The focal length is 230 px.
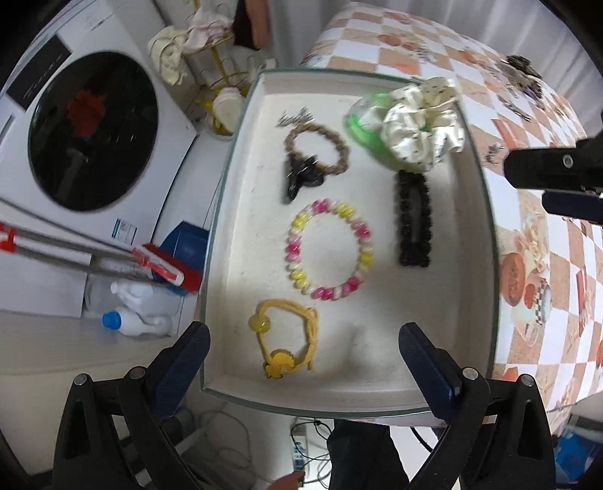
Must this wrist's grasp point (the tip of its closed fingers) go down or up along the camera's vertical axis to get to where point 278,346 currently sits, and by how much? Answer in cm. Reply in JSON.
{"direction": "down", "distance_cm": 3.0}

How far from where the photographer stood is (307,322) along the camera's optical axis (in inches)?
6.28

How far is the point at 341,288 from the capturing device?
16.3 centimetres

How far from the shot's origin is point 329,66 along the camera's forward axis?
0.723 feet

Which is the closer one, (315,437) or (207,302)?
(207,302)

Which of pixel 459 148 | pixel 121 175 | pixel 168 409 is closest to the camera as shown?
pixel 168 409

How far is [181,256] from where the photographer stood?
0.781 metres

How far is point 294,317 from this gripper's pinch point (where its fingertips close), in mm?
34

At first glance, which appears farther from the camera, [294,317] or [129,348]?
[129,348]

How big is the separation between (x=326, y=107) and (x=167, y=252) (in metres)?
0.751

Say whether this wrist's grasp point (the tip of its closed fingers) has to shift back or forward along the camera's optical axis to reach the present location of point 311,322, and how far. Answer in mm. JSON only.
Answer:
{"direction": "forward", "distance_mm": 29}

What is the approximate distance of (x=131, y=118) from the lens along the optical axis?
0.477 m

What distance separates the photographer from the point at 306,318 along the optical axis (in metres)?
0.160

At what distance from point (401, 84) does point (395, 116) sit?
0.073 metres

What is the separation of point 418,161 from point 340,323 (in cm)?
14.2

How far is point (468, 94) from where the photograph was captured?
206 mm

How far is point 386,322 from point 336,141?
157 millimetres

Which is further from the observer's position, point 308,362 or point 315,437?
point 315,437

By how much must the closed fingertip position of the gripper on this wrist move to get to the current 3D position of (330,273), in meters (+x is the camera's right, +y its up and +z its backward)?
(0.019, 0.023, -0.036)

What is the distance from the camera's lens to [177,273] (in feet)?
1.926

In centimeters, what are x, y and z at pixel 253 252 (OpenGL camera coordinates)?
(-3.9, 0.4, -17.6)

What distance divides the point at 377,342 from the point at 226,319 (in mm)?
114

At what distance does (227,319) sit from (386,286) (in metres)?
0.122

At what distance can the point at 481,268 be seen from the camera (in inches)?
5.81

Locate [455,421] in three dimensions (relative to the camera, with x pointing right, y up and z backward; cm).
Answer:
(4.2, -4.6, -4.2)

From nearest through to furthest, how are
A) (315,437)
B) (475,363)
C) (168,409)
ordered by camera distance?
(168,409), (475,363), (315,437)

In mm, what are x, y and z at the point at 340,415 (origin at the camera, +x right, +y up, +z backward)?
(23, -100, -122)
